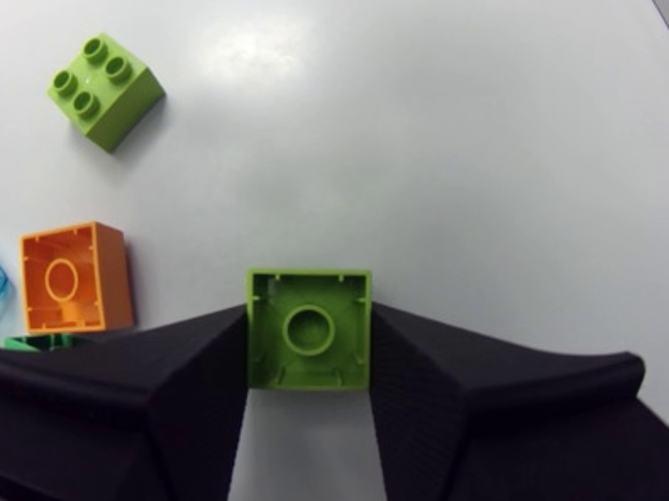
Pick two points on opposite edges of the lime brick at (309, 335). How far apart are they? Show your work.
True size: about 3.3 cm
Endpoints: (309, 269), (309, 390)
Size in the image = 390 - 269 = 121 px
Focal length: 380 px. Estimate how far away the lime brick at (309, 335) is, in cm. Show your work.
Depth = focal length * true size / size in the image = 380 * 3.3 / 121 = 10.4 cm
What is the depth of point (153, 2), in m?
0.14
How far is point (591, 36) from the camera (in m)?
0.14
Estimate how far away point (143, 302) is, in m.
0.12
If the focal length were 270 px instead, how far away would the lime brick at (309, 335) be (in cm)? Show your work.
Depth = focal length * true size / size in the image = 270 * 3.3 / 121 = 7.4 cm
